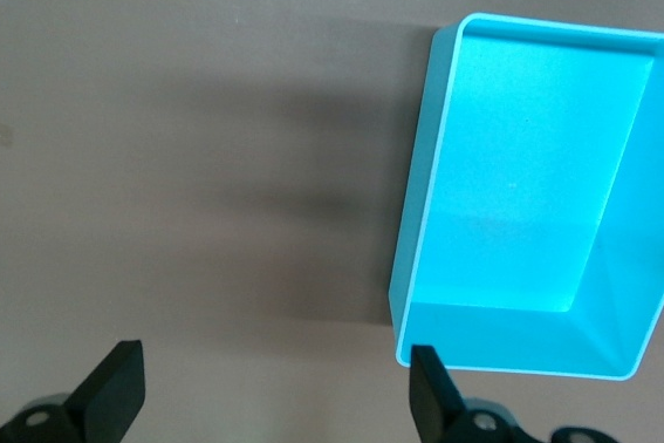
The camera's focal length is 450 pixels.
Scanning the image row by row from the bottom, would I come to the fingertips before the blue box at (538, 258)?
Yes.
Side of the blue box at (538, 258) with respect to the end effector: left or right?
Right.
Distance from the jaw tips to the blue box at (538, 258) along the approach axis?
34cm.
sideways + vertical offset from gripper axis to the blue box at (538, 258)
Right 27cm; down 6cm.
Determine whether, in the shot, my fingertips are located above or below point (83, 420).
Above.
